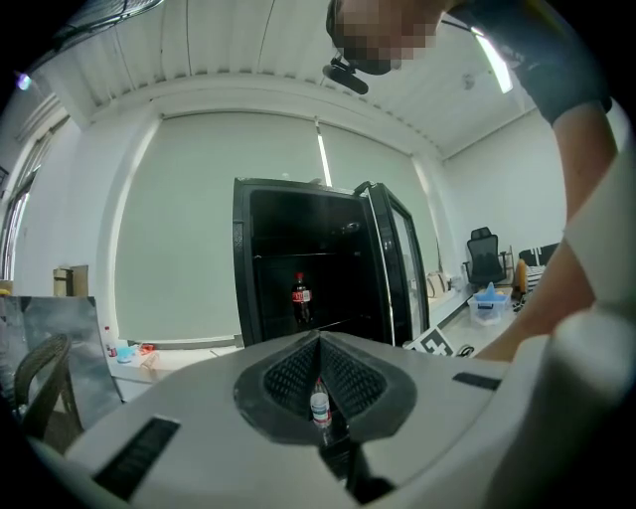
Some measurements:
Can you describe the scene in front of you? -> I'm in a white-walled room facing a black cabinet that looks like a small fridge, with its door open and a dark bottle with a red label inside. A clear bottle is between my gripper's dark textured fingers, and a person leans in from the upper right with an arm reaching down. Behind them are pale blinds, a black office chair and some clutter on low white surfaces.
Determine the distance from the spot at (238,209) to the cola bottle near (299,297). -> 29.3 centimetres
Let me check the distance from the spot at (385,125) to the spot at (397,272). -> 227.7 centimetres
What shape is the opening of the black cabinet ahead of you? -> The opening is roughly rectangular, though the wide lens makes its edges look slanted.
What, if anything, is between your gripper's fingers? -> A clear bottle with a label is between my gripper's fingers.
